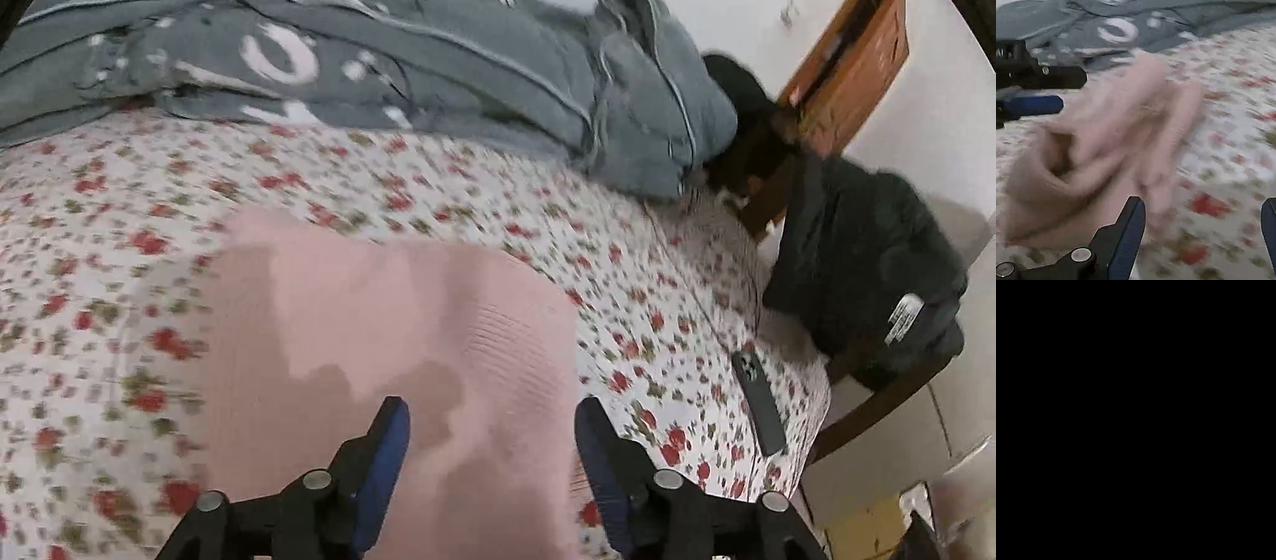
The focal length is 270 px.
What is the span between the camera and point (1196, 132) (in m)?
0.278

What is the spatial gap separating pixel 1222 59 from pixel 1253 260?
364 millimetres

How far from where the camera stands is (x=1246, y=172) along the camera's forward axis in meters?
0.202

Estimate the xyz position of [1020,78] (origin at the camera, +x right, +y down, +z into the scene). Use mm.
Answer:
(-84, -41, 175)

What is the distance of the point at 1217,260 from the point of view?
175mm

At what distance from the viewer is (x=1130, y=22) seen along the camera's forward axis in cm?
60.7

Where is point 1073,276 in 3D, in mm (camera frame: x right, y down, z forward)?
(-20, 39, 71)

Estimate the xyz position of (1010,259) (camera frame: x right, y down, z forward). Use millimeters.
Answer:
(-156, 137, 274)

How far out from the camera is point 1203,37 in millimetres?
558

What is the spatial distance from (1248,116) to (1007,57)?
22.3cm

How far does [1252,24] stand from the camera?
506 millimetres

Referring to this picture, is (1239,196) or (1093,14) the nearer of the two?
(1239,196)

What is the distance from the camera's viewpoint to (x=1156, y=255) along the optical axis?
7.91 inches

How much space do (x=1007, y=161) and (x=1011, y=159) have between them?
0.035ft

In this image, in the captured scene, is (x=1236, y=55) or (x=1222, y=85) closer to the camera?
(x=1222, y=85)

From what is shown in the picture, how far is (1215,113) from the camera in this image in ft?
0.945

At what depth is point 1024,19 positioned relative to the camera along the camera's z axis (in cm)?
74.2

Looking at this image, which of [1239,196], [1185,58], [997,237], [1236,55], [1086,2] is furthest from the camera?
[1086,2]

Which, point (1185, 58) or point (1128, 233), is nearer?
point (1128, 233)

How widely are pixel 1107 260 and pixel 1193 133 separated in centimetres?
21.6

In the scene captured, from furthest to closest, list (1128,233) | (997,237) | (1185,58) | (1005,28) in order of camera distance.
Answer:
(1005,28), (1185,58), (997,237), (1128,233)

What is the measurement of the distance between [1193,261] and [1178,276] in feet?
0.056

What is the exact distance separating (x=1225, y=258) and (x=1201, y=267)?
0.79 inches
